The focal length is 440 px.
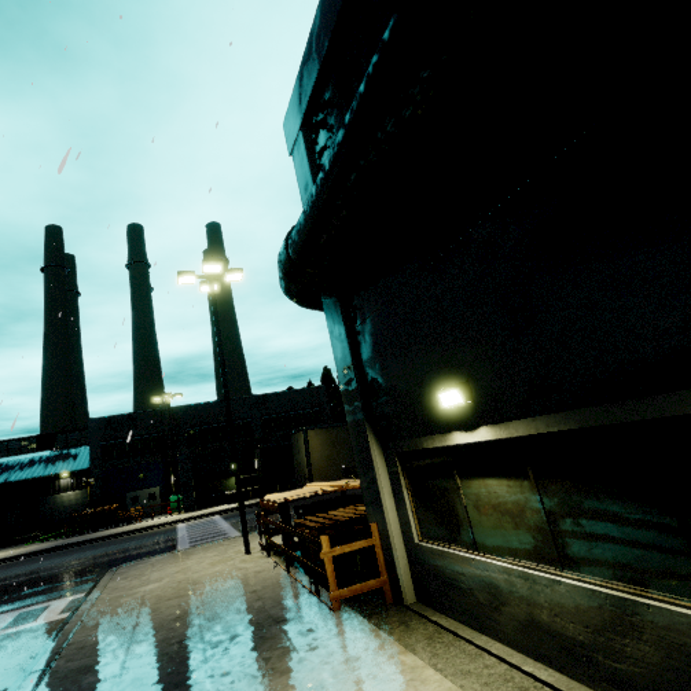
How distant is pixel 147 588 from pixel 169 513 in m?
30.5

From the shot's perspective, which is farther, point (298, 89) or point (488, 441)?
point (298, 89)

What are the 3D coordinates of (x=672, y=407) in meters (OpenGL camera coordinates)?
(2.53, -0.47, -3.71)

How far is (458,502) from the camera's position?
22.0 feet

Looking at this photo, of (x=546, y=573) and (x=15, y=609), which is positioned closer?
(x=546, y=573)

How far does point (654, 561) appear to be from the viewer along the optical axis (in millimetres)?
4147

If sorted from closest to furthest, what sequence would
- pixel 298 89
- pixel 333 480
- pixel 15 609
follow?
pixel 298 89
pixel 15 609
pixel 333 480

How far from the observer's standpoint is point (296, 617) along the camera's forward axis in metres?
7.87

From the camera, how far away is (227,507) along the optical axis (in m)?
33.6

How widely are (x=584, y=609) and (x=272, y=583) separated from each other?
7.51m

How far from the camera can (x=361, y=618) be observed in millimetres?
7328

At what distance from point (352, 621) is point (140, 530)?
93.0 feet

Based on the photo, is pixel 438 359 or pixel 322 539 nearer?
pixel 438 359

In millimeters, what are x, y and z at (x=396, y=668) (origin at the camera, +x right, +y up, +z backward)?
(585, -3925, -5603)

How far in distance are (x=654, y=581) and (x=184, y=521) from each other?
106 ft

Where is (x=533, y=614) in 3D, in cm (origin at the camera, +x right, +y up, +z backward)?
(212, -307, -539)

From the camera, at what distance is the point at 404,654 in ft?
19.4

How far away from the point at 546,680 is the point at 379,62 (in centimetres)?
680

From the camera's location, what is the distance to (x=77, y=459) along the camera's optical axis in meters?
43.7

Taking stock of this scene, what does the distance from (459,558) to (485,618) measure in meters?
0.75

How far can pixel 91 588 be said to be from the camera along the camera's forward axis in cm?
1417

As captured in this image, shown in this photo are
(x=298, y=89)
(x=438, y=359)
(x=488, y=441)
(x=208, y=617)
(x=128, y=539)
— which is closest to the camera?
(x=488, y=441)

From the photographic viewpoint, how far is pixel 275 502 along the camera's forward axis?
12.2 meters
